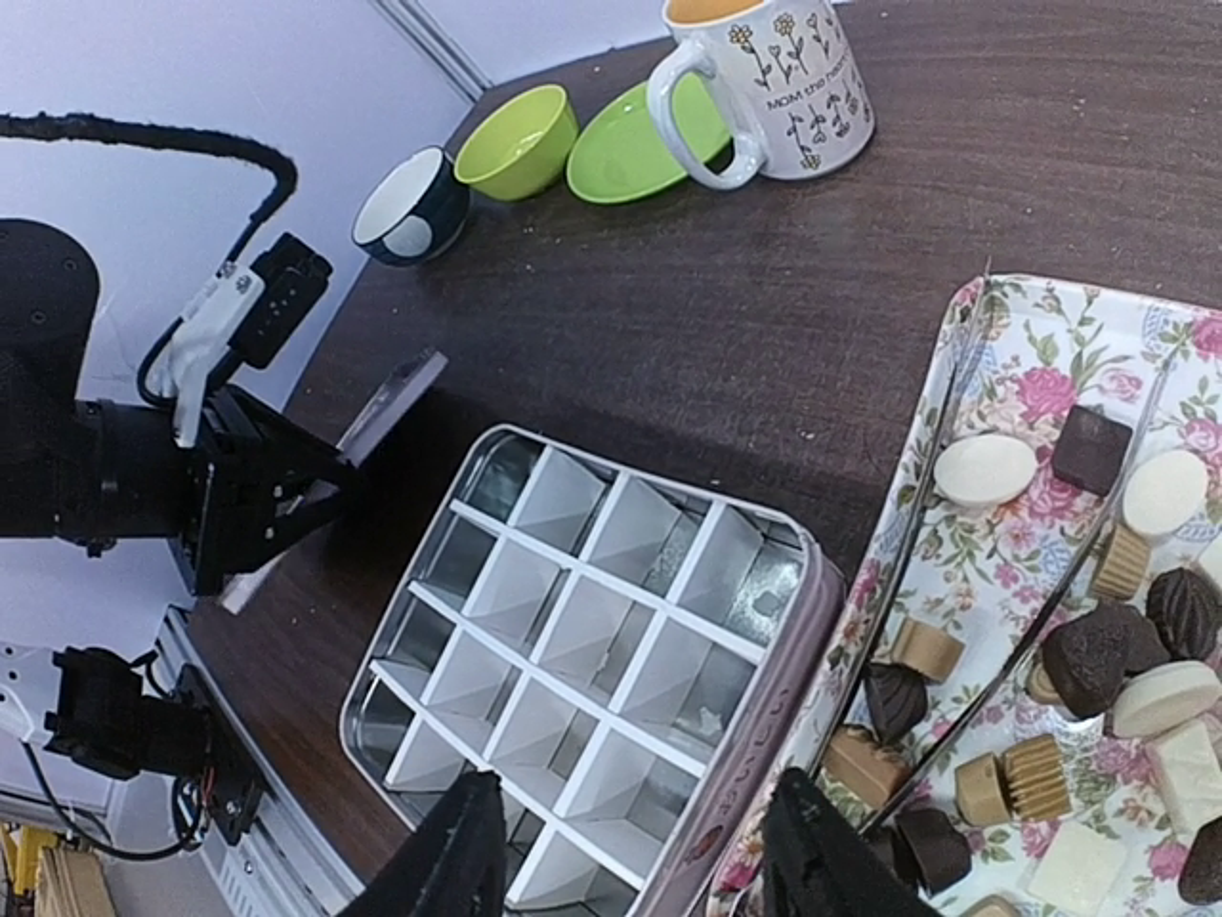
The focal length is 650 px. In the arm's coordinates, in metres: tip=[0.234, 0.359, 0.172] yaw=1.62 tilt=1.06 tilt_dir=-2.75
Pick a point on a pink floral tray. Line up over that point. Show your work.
Pink floral tray: pixel (1066, 344)
Spot straight below the gripper: (851, 791)
Gap right in the image ≈ 0.127 m
Gap up in the image ≈ 0.153 m
Image right, in the arm's axes = (cos(yaw), sin(yaw)) = (cos(1.62), sin(1.62)) = (-0.049, 0.999)
Image up, in the arm's axes = (-sin(yaw), cos(yaw)) = (-0.999, -0.049)
Move = gap right × image right + gap up × image up = 0.127 × (-0.049, 0.999) + 0.153 × (-0.999, -0.049) = (-0.159, 0.119) m
New position = tip + move = (0.234, 0.359) + (-0.159, 0.119) = (0.075, 0.478) m
Distance to move = √((-0.159)² + 0.119²) = 0.199 m
Already lined up (within 0.02 m)? 0.199 ≥ 0.02, so no
